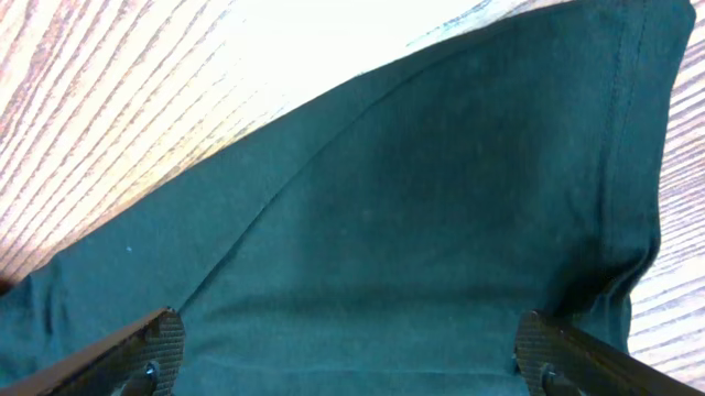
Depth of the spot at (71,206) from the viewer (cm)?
22.7 centimeters.
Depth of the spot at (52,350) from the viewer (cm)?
26.5 centimeters.
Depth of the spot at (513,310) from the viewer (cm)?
18.9 centimeters.
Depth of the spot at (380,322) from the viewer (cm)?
20.9 centimeters.
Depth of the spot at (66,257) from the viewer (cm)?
24.0 centimeters.
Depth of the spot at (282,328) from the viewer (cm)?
22.6 centimeters.
